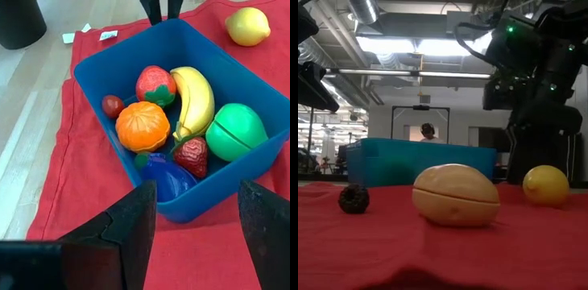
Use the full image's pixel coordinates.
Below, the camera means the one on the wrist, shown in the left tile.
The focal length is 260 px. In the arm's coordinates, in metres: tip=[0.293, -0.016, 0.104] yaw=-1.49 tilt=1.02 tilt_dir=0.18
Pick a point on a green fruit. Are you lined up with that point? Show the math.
Green fruit: pixel (235, 131)
Where the gripper would land if it went straight down: (213, 262)
Offset right in the picture ≈ 0.028 m
Offset up in the picture ≈ 0.085 m
Picture right, in the arm's axes = (cos(yaw), sin(yaw)) = (cos(-1.49), sin(-1.49)) = (0.081, -0.997)
Picture up, in the arm's axes = (-sin(yaw), cos(yaw)) = (0.997, 0.081)
Move = offset right × picture right + offset up × picture up = 0.028 × (0.081, -0.997) + 0.085 × (0.997, 0.081) = (0.087, -0.021) m
New position = tip + move = (0.293, -0.016) + (0.087, -0.021) = (0.380, -0.037) m
Length of the move = √(0.087² + (-0.021)²) = 0.089 m
Lined up (within 0.02 m)? 0.089 ≥ 0.02, so no
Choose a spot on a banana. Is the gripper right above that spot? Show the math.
Banana: pixel (193, 96)
Where the gripper would land if it went straight down: (213, 262)
Offset right in the picture ≈ -0.004 m
Offset up in the picture ≈ 0.145 m
Picture right, in the arm's axes = (cos(yaw), sin(yaw)) = (cos(-1.49), sin(-1.49)) = (0.081, -0.997)
Picture up, in the arm's axes = (-sin(yaw), cos(yaw)) = (0.997, 0.081)
Move = offset right × picture right + offset up × picture up = -0.004 × (0.081, -0.997) + 0.145 × (0.997, 0.081) = (0.144, 0.016) m
New position = tip + move = (0.293, -0.016) + (0.144, 0.016) = (0.437, 0.000) m
Length of the move = √(0.144² + 0.016²) = 0.145 m
Lined up (within 0.02 m)? 0.145 ≥ 0.02, so no
